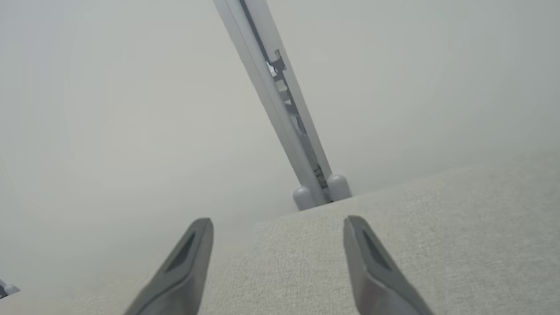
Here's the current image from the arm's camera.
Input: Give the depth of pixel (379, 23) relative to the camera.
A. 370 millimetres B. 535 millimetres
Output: B.
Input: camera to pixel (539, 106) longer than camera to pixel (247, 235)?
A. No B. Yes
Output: B.
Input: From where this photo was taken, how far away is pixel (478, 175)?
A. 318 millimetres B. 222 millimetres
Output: A.
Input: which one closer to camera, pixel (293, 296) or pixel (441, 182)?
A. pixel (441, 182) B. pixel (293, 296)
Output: B.
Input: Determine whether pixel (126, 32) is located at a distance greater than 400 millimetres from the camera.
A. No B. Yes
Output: B.
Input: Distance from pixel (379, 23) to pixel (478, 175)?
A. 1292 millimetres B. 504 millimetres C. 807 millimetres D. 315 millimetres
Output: D.
